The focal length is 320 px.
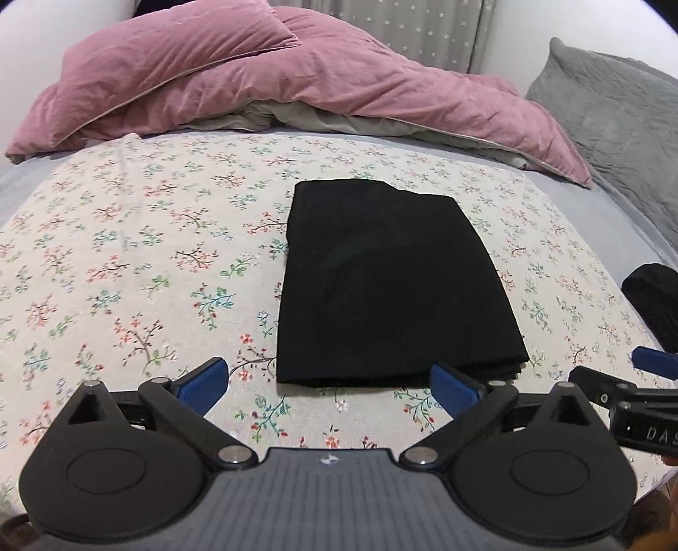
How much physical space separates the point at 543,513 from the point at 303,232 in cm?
28.5

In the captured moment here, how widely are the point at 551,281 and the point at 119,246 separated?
0.529 m

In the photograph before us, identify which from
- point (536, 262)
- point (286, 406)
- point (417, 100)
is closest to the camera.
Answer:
point (286, 406)

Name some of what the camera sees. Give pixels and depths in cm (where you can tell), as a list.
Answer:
- floral sheet (126,254): 29.3 cm
- grey pillow (614,118)

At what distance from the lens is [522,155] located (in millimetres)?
635

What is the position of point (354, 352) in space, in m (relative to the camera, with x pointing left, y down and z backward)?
(-0.017, 0.041, -0.222)

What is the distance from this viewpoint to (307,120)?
584mm

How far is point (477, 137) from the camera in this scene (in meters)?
0.616

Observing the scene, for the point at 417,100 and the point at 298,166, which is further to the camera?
the point at 417,100

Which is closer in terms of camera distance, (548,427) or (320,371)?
(548,427)

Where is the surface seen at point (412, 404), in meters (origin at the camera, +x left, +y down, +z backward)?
(-0.059, 0.078, -0.213)

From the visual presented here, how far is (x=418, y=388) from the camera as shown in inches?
8.74

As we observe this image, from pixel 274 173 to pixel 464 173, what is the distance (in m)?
0.367

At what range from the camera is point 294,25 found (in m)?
0.593

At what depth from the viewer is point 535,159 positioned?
2.098 ft

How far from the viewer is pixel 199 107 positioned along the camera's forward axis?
21.18 inches

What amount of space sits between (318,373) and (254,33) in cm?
68.0

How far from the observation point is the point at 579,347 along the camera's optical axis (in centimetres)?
26.7
